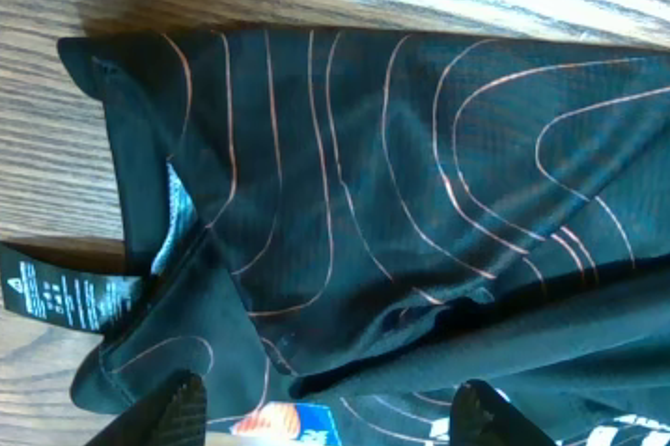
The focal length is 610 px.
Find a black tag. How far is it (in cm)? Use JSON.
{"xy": [75, 299], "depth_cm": 19.6}
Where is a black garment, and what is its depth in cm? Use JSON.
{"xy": [601, 226], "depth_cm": 17.5}
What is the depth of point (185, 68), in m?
0.152
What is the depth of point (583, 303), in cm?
18.3
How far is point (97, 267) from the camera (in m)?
0.195
